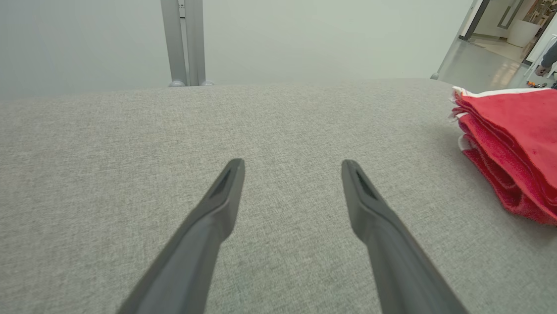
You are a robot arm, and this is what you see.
> Need depth of point [168, 202] from the camera.
6.2 inches
> Work out how far the folded garment near [528, 152] is from the camera's viewpoint.
7.5 inches
> does point [434, 69] sit further than 70 inches away from the lens
No
> For the log: distance between the metal post near [194, 36] and the folded garment near [528, 152]?
23.3 inches
> Tell me the distance from the camera to the metal post near [194, 36].
21.1 inches
> Tell me: point [530, 285] or point [537, 250], which is nearer the camera?
Point [530, 285]
> Work out how far point [434, 69] is from point [537, 250].
39.0 inches
> Looking at this photo, what's the depth of point [159, 23]?
19.7 inches
